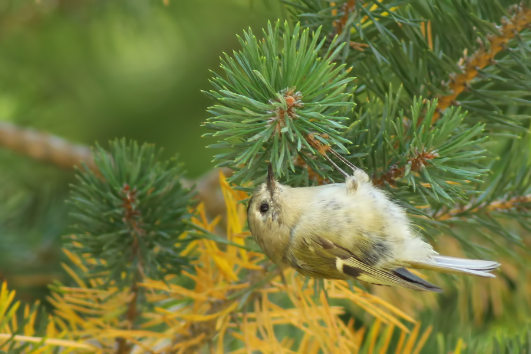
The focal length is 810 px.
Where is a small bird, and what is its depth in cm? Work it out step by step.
Location: (346, 234)
Edges: (249, 206), (493, 277)
Apparent span = sqrt((493 - 249)^2 + (277 - 206)^2) = 254 px
True span: about 8.5 cm
Distance from the camera = focal length * true span / apparent span = 810 * 8.5 / 254 = 27.1 cm
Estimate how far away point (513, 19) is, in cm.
23.5
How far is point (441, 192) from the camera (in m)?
0.22
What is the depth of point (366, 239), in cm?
27.7
